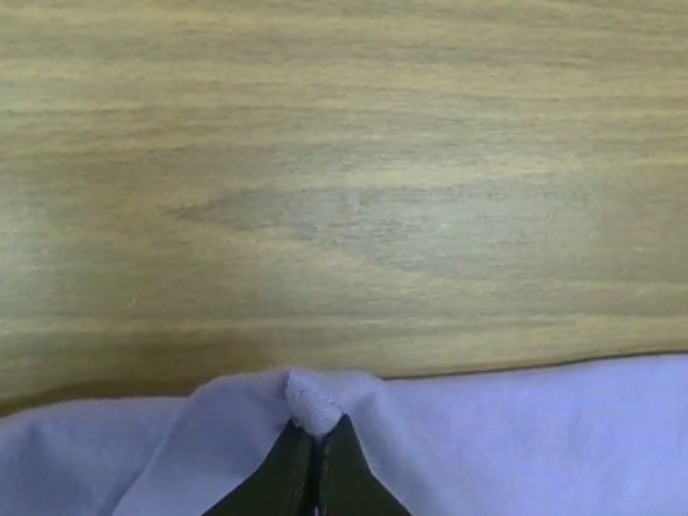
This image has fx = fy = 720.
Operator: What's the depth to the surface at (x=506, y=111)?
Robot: 214 millimetres.
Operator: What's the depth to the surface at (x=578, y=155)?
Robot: 223 millimetres.
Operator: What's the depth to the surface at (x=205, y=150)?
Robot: 188 millimetres.
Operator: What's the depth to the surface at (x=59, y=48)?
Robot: 177 millimetres.
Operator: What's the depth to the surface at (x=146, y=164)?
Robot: 184 millimetres.
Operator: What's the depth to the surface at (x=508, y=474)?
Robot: 223 millimetres.
